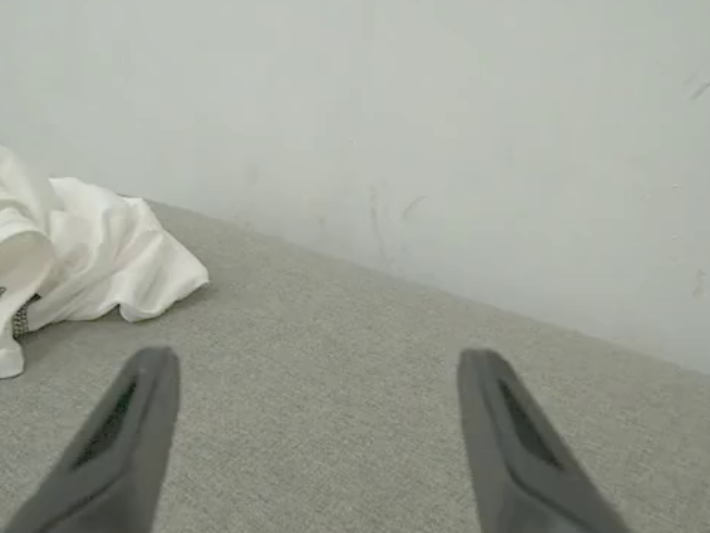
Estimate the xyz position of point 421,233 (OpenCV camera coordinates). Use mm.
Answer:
(54, -27, 611)

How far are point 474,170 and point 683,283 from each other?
165mm

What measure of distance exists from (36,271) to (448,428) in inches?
8.78

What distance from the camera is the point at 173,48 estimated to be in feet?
2.284

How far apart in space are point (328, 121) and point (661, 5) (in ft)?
0.901

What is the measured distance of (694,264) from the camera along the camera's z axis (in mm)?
491

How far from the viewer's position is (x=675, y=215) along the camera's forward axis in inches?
19.11

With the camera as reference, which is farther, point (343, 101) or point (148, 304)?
point (343, 101)

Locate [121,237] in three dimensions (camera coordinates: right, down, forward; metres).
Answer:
(-0.138, -0.017, 0.426)

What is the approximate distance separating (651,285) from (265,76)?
358 millimetres

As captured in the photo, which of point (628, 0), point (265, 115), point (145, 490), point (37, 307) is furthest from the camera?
point (265, 115)

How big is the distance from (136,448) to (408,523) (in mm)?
207

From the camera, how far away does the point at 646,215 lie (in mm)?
496

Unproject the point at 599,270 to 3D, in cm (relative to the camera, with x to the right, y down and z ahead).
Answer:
(17.2, 0.3, 53.1)

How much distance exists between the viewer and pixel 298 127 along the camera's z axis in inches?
25.39

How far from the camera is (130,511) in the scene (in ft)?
0.273

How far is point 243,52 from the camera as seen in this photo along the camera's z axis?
0.649 metres

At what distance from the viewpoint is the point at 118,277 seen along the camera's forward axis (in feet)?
1.341

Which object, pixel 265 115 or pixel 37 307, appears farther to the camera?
pixel 265 115

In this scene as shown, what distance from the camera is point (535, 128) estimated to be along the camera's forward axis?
0.519 m

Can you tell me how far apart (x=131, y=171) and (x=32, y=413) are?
520 mm

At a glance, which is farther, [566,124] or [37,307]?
[566,124]

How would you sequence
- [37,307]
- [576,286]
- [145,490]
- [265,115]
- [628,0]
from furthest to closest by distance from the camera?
[265,115] > [576,286] > [628,0] > [37,307] > [145,490]
